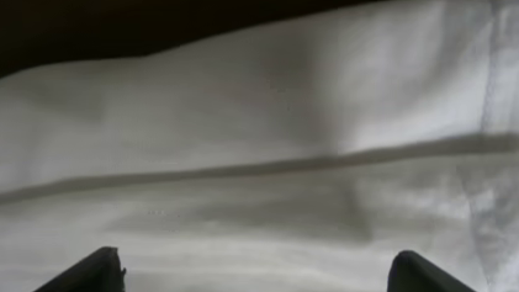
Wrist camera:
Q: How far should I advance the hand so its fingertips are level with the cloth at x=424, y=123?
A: 0.046 m
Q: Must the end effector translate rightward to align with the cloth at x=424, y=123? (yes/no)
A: Yes
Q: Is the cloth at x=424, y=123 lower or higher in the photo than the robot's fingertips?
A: Higher
